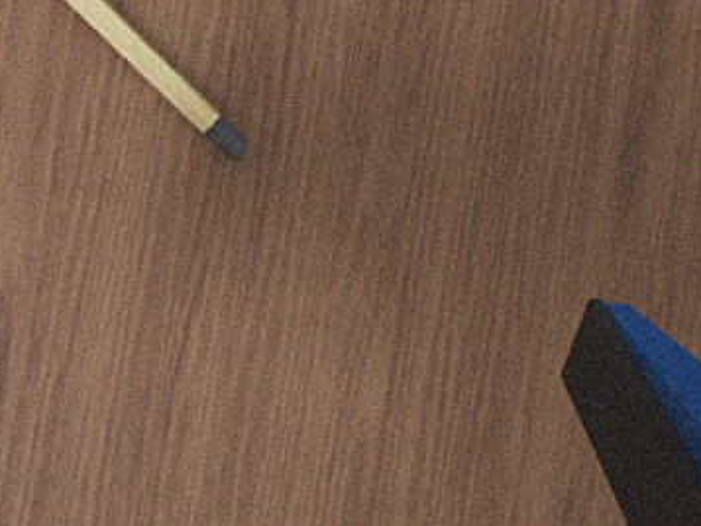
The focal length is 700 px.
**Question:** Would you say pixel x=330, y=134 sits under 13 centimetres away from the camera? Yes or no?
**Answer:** no

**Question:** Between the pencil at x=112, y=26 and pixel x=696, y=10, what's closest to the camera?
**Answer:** the pencil at x=112, y=26

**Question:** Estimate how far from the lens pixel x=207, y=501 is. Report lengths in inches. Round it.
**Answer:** 9 inches

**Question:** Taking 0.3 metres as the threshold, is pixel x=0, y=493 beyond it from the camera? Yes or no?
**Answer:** no

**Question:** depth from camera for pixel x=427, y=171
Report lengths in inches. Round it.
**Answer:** 10 inches

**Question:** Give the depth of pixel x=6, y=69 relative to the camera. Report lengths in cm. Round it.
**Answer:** 19 centimetres

